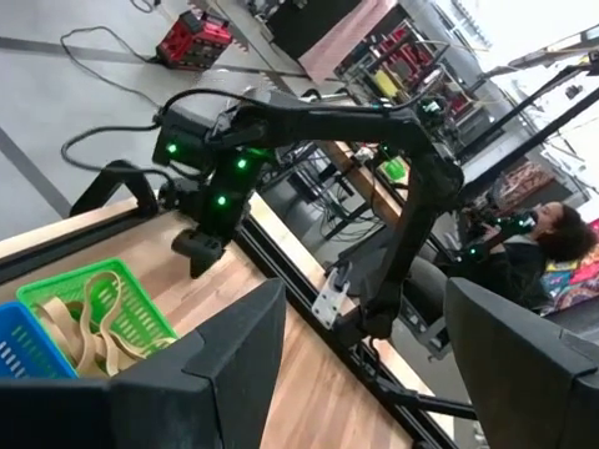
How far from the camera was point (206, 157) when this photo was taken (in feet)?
1.704

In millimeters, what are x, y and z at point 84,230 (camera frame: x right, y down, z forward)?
(-261, 7, 513)

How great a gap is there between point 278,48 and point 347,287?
533.1cm

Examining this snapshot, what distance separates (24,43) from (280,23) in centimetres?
390.4

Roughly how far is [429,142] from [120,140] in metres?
2.003

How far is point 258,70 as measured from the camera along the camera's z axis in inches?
178.64

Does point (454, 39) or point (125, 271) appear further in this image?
point (454, 39)

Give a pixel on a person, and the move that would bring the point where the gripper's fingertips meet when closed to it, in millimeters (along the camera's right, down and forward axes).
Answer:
(550, 236), offset (1228, 39, 1789)

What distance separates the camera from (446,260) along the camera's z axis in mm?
1850

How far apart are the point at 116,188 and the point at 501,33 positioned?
5028mm

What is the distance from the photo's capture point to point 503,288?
188.0 cm

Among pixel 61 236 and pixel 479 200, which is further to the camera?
pixel 479 200

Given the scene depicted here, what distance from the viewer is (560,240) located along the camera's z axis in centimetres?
188.9

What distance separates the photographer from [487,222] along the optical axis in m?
1.874

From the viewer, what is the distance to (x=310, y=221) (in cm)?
278.4

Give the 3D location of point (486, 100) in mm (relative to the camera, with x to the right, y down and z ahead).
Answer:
(2259, -1504, 4710)

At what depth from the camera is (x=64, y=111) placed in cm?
199.8

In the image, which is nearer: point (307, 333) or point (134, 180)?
point (134, 180)
